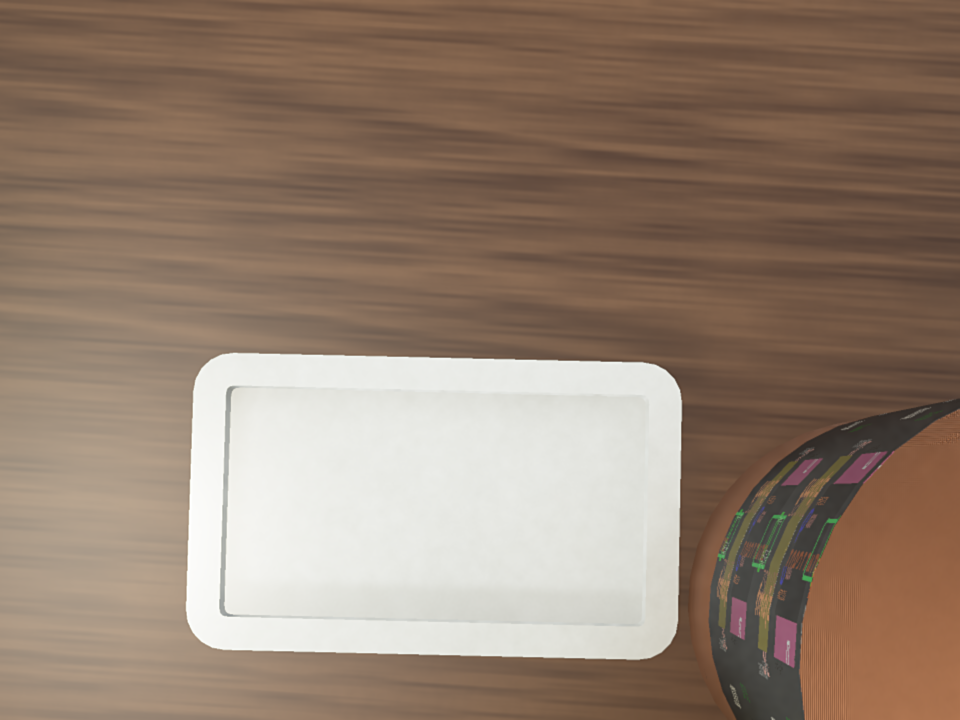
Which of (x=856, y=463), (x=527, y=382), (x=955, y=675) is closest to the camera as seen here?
(x=955, y=675)

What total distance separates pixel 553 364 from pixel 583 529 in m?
0.04

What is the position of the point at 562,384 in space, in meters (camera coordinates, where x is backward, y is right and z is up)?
(-0.411, 0.017, -0.005)

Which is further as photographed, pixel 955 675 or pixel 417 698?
pixel 417 698

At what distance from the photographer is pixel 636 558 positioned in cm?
41.8

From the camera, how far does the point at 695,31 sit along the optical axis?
0.43 m

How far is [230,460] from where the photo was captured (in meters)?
0.42

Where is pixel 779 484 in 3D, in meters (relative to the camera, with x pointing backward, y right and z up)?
(-0.351, 0.051, -0.021)

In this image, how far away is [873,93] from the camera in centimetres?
42.7

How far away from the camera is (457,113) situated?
1.401 ft

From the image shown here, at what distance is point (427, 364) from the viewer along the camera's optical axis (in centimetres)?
41.2

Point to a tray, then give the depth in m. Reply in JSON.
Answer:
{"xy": [434, 506], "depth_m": 0.419}

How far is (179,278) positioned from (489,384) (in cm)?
6.9

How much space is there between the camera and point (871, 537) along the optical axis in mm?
244

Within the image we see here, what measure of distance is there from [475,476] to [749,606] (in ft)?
0.35

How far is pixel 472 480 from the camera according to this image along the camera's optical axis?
1.375ft

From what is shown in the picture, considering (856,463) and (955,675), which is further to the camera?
(856,463)

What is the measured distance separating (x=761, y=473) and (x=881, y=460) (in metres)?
0.12
